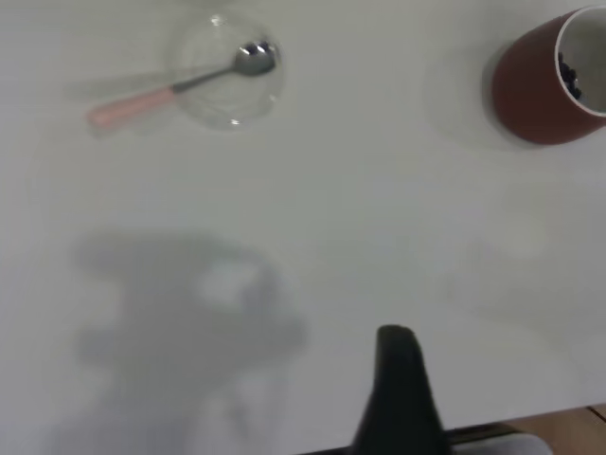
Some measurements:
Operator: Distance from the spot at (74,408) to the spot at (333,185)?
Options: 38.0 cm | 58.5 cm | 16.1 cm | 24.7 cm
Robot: 24.7 cm
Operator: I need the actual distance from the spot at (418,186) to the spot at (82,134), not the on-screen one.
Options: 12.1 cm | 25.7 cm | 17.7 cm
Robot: 25.7 cm
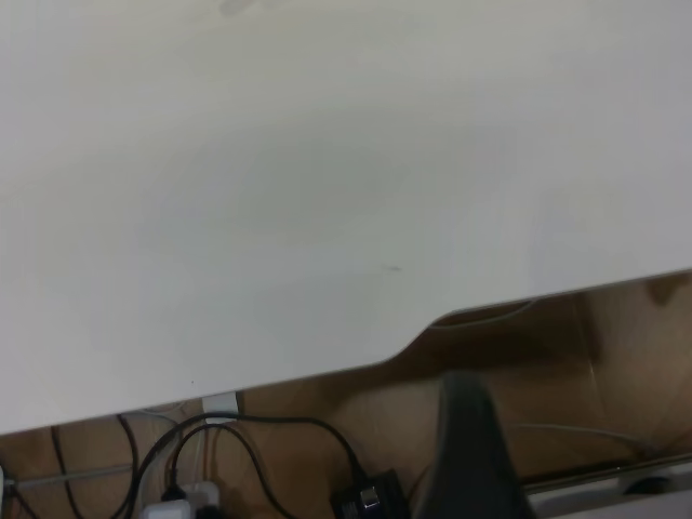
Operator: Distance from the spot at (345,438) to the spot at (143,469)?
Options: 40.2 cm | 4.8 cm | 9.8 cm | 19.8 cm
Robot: 40.2 cm
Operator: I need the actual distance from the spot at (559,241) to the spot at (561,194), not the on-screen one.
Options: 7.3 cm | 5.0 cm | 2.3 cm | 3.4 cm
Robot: 3.4 cm
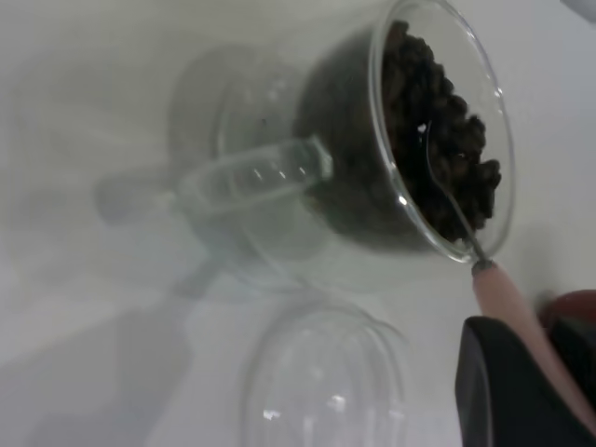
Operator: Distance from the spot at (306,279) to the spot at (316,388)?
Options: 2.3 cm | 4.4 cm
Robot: 4.4 cm
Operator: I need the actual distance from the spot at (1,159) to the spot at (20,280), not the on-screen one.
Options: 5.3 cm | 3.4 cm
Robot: 3.4 cm
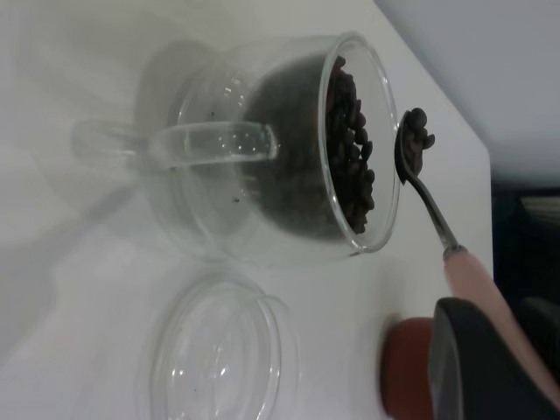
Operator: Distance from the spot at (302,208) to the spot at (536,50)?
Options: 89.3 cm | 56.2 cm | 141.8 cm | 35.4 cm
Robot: 56.2 cm
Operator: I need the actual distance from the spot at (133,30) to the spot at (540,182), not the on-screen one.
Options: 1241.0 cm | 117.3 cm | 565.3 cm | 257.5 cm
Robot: 117.3 cm
